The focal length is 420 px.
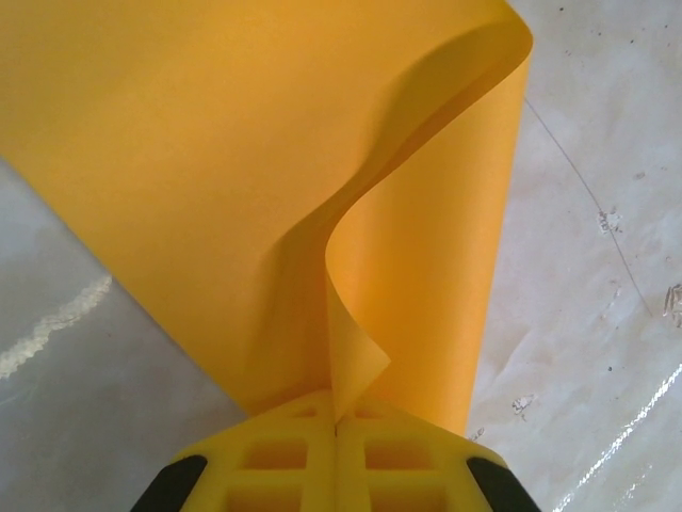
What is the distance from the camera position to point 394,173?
8.8 centimetres

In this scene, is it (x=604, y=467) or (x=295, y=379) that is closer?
(x=295, y=379)

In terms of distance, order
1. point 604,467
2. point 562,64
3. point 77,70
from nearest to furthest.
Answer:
1. point 77,70
2. point 562,64
3. point 604,467

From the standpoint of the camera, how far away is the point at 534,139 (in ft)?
0.338

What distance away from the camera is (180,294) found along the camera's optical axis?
81 mm

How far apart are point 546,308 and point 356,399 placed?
6.2cm

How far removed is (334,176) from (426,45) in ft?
0.115

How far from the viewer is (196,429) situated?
0.086 metres

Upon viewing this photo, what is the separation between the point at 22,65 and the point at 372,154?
6.3cm

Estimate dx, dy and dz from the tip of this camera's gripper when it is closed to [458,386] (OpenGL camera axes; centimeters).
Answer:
(2.8, 0.5, -0.4)

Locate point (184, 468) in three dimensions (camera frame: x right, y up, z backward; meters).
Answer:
(-0.022, -0.030, -0.060)

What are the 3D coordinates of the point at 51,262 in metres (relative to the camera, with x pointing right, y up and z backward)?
(-0.050, -0.001, -0.074)

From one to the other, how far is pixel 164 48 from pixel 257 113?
0.064 ft

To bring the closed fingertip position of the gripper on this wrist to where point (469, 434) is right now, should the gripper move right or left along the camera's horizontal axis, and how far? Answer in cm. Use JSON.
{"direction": "right", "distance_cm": 3.5}

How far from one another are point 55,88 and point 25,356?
0.156 feet

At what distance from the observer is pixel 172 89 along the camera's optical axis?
0.076 m

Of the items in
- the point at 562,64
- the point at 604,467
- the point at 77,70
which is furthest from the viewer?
the point at 604,467

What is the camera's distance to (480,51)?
3.64 inches

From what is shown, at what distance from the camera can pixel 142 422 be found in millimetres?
82

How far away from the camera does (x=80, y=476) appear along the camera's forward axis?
8.0 centimetres

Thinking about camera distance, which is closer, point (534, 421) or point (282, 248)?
point (282, 248)

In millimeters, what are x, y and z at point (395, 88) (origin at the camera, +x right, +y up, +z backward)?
(13, 36, -88)

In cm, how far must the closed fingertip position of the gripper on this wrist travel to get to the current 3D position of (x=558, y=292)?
6.7

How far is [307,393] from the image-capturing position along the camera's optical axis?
0.090 metres

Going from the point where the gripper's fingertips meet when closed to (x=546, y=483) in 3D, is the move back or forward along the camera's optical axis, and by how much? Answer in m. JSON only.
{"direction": "forward", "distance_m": 0.026}

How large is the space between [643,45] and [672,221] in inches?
1.99
